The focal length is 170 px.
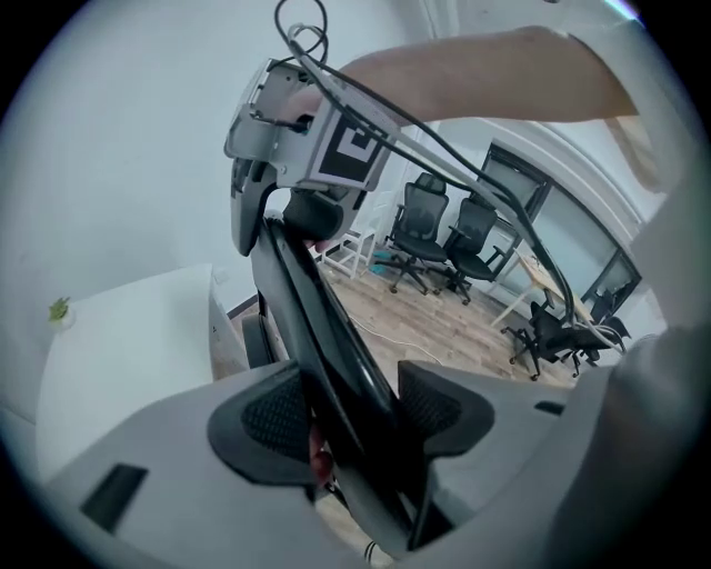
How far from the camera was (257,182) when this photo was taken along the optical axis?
0.13 m

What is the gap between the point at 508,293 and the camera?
207.1 centimetres

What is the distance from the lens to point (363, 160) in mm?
104

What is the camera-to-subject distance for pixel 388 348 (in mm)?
1162

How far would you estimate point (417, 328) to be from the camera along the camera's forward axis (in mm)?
1357

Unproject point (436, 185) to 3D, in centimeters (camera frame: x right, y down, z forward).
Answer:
(90.7, -107.1, 158.0)

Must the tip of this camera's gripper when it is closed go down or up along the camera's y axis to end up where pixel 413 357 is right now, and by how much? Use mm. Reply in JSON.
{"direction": "down", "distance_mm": 505}

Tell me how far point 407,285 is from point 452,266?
2.886 ft

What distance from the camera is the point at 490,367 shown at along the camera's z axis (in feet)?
3.85

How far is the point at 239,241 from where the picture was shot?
0.16 meters

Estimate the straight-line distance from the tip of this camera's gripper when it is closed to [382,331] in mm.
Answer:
1218

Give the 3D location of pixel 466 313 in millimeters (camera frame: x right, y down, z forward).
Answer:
(1251, 352, 1641)

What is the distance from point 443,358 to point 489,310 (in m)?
1.22

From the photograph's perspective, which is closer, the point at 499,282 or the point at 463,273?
the point at 463,273

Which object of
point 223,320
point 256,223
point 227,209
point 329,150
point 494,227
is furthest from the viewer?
point 494,227

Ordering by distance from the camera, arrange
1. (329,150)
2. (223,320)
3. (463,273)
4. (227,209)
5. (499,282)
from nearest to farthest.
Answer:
(329,150) < (223,320) < (227,209) < (463,273) < (499,282)

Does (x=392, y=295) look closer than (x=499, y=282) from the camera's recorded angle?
Yes

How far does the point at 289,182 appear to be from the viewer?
3.78 inches

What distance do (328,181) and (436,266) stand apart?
7.810 feet

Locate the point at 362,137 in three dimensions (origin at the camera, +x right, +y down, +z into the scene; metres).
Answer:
(0.006, -0.093, 0.087)

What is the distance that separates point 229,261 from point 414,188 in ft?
6.10

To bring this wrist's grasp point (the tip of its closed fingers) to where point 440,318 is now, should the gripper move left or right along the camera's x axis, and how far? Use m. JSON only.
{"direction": "right", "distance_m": 0.843}

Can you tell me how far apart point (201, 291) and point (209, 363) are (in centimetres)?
18.8

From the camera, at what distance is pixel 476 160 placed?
139.8cm

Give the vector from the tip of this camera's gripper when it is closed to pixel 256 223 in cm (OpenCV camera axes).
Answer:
(-11.0, -11.5, 4.6)

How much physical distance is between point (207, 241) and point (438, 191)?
2079mm

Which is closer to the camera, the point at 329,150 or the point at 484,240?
the point at 329,150
